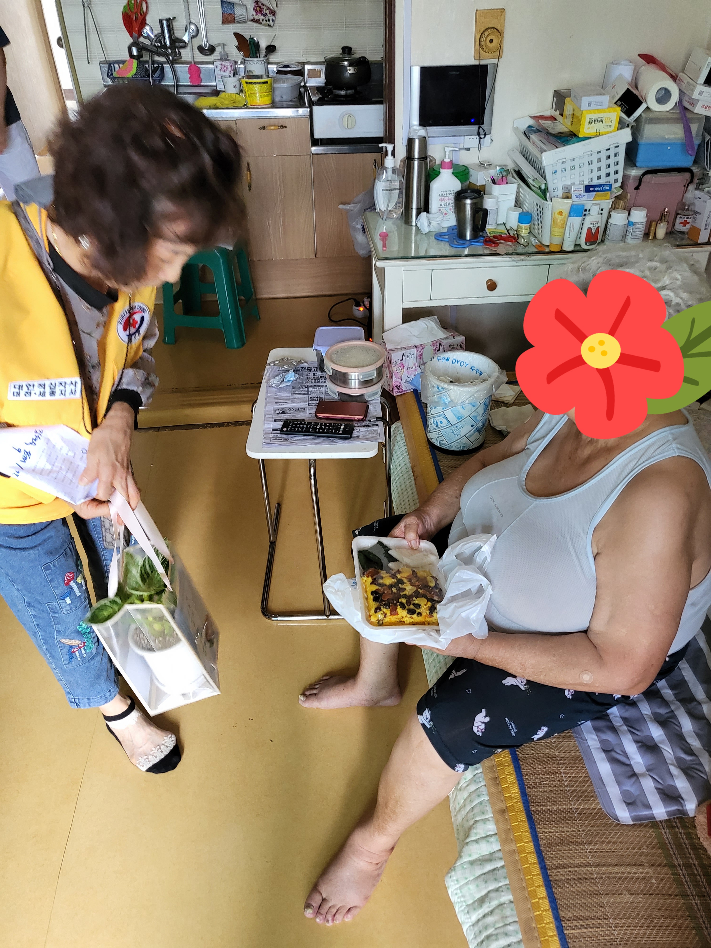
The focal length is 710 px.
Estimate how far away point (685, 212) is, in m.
1.94
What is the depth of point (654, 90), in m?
1.83
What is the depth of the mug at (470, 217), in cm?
196.4
